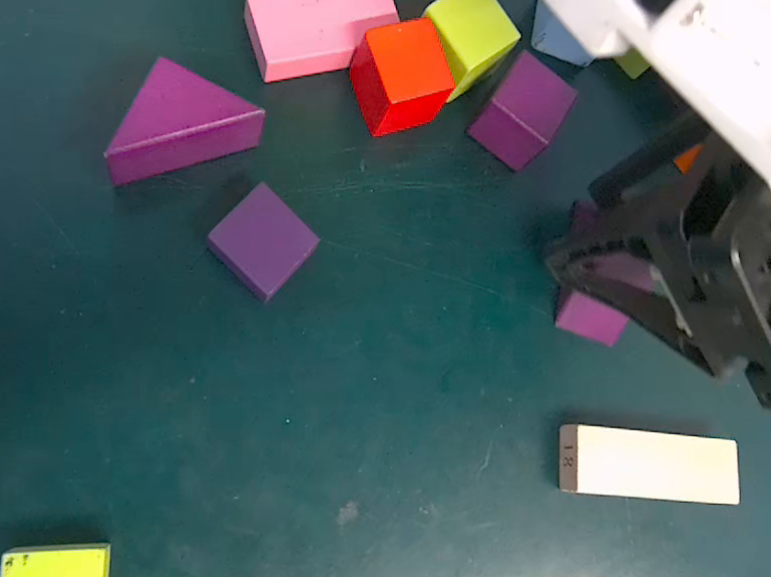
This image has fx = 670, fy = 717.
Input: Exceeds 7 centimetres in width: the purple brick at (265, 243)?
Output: no
